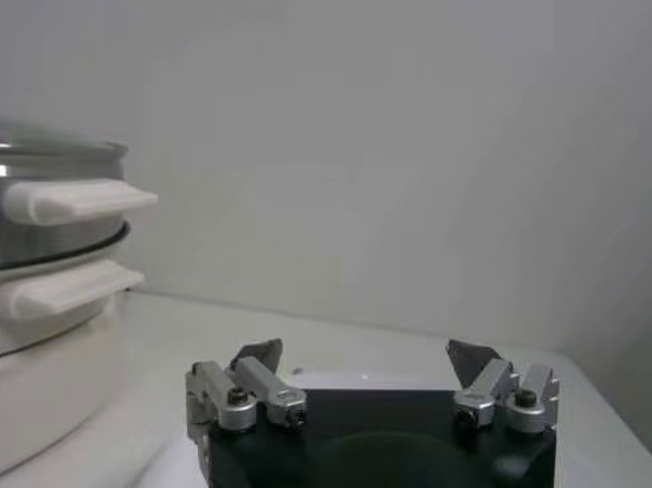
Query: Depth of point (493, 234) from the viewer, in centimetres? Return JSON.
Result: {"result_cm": 55.8}
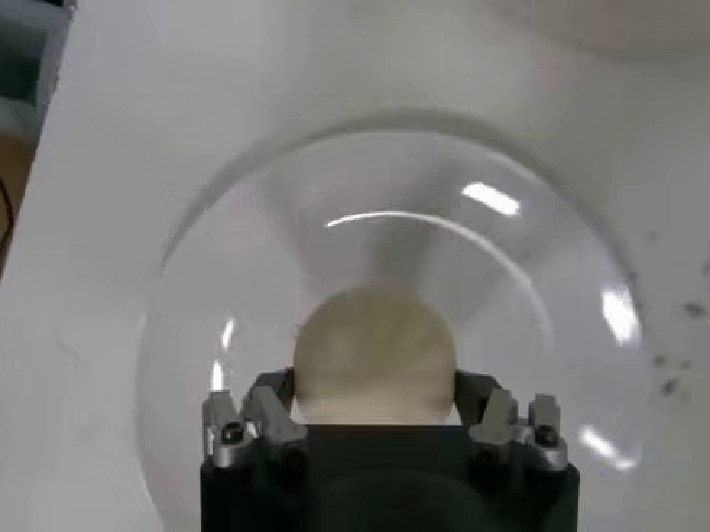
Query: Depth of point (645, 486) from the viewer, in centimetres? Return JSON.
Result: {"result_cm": 32.7}
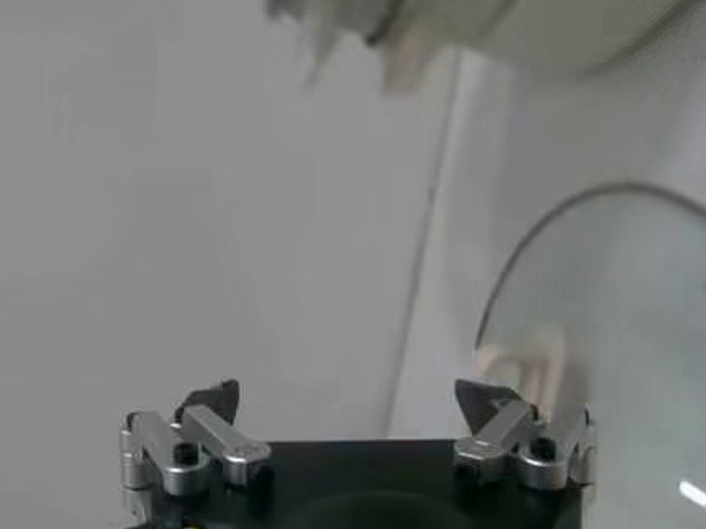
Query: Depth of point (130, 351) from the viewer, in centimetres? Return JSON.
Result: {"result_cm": 62.9}
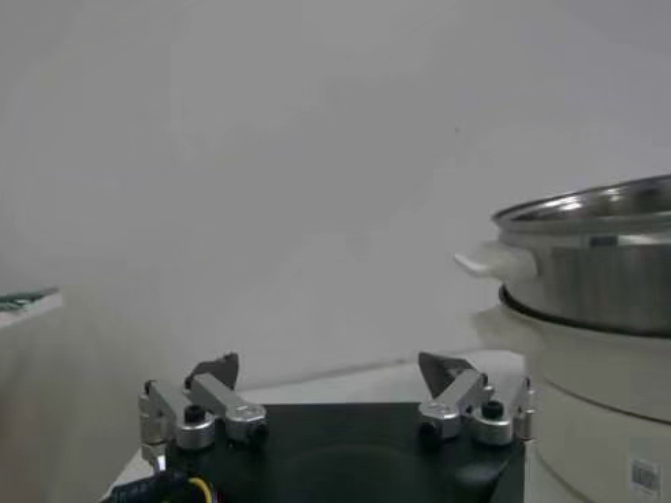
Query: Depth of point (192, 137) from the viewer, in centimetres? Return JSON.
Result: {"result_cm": 65.7}
